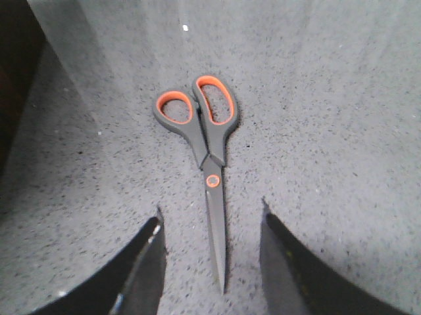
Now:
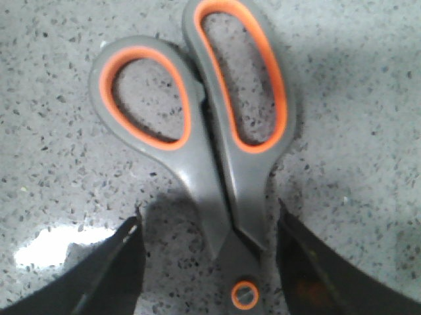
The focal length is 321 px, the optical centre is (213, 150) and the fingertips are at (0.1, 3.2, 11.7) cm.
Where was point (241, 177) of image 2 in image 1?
[213, 134]
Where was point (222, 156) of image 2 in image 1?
[205, 128]
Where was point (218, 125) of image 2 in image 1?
[203, 116]
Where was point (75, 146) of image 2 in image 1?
[151, 123]
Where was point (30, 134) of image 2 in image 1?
[133, 120]
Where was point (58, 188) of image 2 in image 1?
[143, 138]
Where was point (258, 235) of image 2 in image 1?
[221, 158]
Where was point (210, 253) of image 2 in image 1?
[198, 164]
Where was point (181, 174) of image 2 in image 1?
[187, 133]
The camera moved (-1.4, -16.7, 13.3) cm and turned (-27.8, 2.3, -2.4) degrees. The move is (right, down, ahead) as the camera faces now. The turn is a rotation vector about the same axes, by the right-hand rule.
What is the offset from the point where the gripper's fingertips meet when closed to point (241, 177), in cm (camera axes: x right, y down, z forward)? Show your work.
Match in image 1: (213, 134)
Lens distortion: small
Without the rotation = (213, 134) rotated by (27.8, -2.3, 2.4) degrees = (203, -41)
Parallax in y = -41 - 177 = -218 px
Pixels from centre = -41 - 150 = -191 px
Depth = (focal length · move down - pixels from centre · move ahead) / parallax = (321 · (-16.7) - (-191) · 13.3) / (-218) = (-5360.7 - (-2540.3)) / (-218) = -2820.4 / (-218) = 12.9 cm
Right of the camera = (x - centre x) · depth / focal length = (241 - 213) · 12.9 / 321 = 1.1 cm
Down from the camera = (y - centre y) · depth / focal length = (177 - 150) · 12.9 / 321 = 1.1 cm
Offset = (right, down, depth) - fingertips = (1.1, 1.1, 12.9) - (0.1, 3.2, 11.7) = (1.0, -2.1, 1.2) cm
If I closed now, would that point be between the fingertips? no
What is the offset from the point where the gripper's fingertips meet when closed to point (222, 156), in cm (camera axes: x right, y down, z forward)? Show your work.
Match in image 1: (205, 128)
Lens distortion: small
Without the rotation = (205, 128) rotated by (27.8, -2.3, 2.4) degrees = (194, -49)
Parallax in y = -49 - 156 = -205 px
Pixels from centre = -49 - 150 = -199 px
Depth = (focal length · move down - pixels from centre · move ahead) / parallax = (321 · (-16.7) - (-199) · 13.3) / (-205) = (-5360.7 - (-2646.7)) / (-205) = -2714 / (-205) = 13.2 cm
Right of the camera = (x - centre x) · depth / focal length = (222 - 213) · 13.2 / 321 = 0.4 cm
Down from the camera = (y - centre y) · depth / focal length = (156 - 150) · 13.2 / 321 = 0.2 cm
Offset = (right, down, depth) - fingertips = (0.4, 0.2, 13.2) - (0.1, 3.2, 11.7) = (0.3, -3.0, 1.5) cm
If I closed now, would that point be between the fingertips? no
